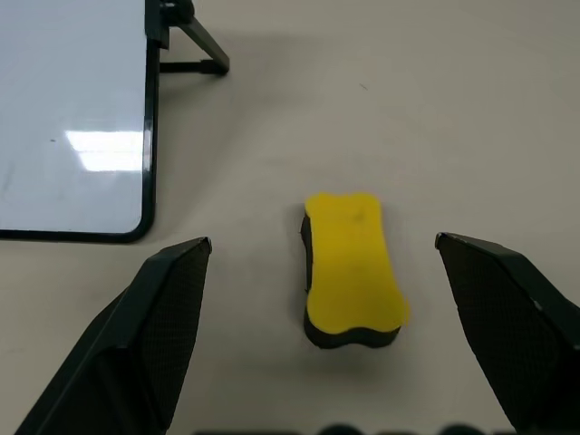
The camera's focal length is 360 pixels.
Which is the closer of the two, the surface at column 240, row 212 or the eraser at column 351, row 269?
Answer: It's the eraser at column 351, row 269.
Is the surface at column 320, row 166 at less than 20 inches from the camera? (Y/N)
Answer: Y.
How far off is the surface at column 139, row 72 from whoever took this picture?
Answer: 17.6 centimetres from the camera.
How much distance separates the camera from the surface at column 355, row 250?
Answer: Looks like 15.7 centimetres.
